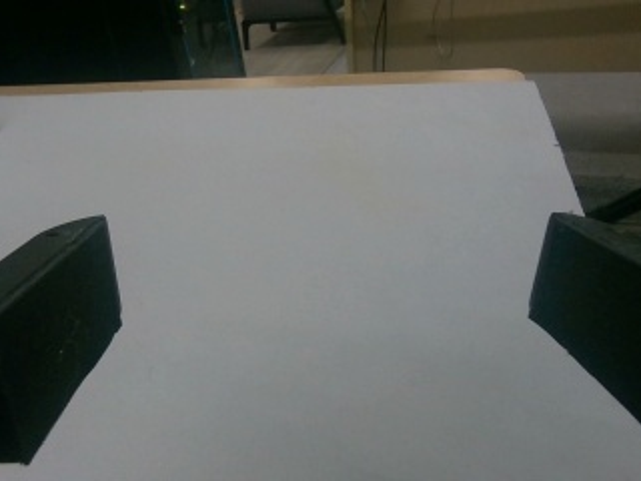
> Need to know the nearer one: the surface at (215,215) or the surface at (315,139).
surface at (215,215)
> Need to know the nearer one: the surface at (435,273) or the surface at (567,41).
surface at (435,273)
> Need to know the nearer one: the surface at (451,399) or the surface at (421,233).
surface at (451,399)
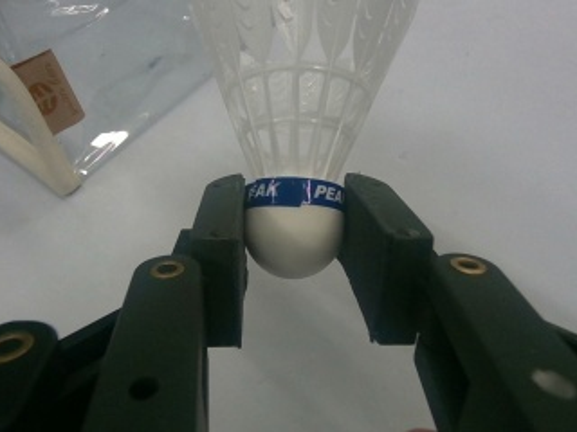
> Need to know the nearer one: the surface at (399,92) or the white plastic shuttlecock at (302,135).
white plastic shuttlecock at (302,135)
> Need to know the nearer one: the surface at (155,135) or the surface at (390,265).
surface at (390,265)
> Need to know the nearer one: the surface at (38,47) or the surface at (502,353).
surface at (502,353)
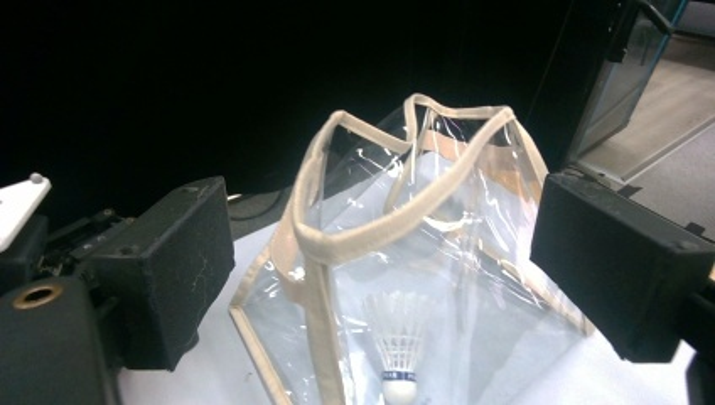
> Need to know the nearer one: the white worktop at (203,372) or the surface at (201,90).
white worktop at (203,372)
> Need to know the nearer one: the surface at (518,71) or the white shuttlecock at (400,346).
white shuttlecock at (400,346)
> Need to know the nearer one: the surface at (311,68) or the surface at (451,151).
surface at (451,151)
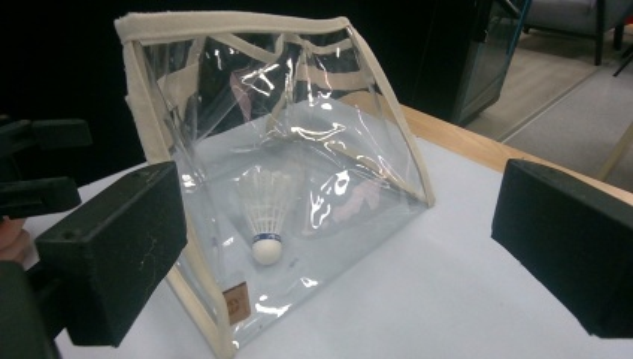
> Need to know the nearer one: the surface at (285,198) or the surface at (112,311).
surface at (112,311)
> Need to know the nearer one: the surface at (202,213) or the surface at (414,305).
surface at (414,305)
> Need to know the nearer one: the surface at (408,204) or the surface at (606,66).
surface at (408,204)
